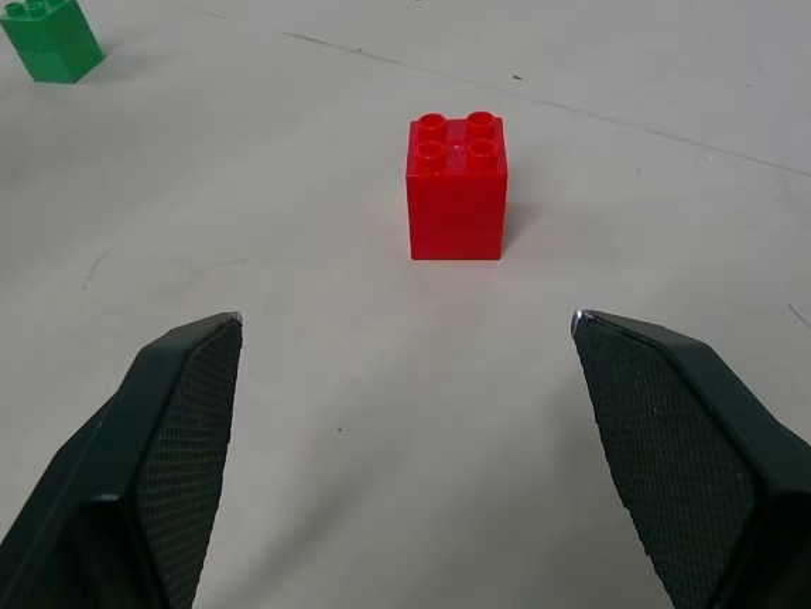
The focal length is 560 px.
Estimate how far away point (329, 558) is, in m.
0.120
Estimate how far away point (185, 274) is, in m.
0.197
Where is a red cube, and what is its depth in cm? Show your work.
Location: (457, 171)
Edge pixels: (457, 119), (457, 259)
Size in the image = 259 − 119 = 140 px
True size ≈ 4.5 cm
Depth = focal length × true size ÷ size in the image = 560 × 4.5 ÷ 140 = 18.0 cm
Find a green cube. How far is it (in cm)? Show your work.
Location: (48, 30)
Edge pixels: (20, 55), (84, 18)
Size in the image = √((84 − 20)² + (55 − 18)²) = 74 px
True size ≈ 4.1 cm
Depth = focal length × true size ÷ size in the image = 560 × 4.1 ÷ 74 = 31.0 cm
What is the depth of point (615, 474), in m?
0.087
